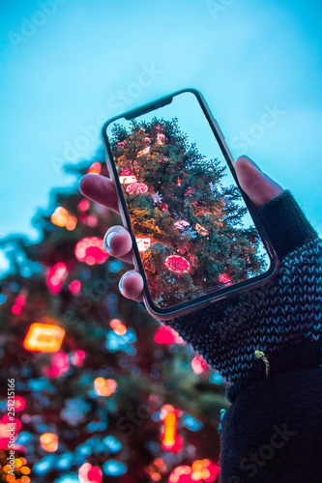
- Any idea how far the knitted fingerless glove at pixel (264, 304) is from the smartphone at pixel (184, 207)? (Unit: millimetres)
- 76mm
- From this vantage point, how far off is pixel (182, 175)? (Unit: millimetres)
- 204mm
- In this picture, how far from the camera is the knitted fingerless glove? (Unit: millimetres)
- 179mm
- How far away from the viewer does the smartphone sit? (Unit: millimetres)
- 200mm
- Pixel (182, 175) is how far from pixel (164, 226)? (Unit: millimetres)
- 37mm
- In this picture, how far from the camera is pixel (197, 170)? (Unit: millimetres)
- 202mm
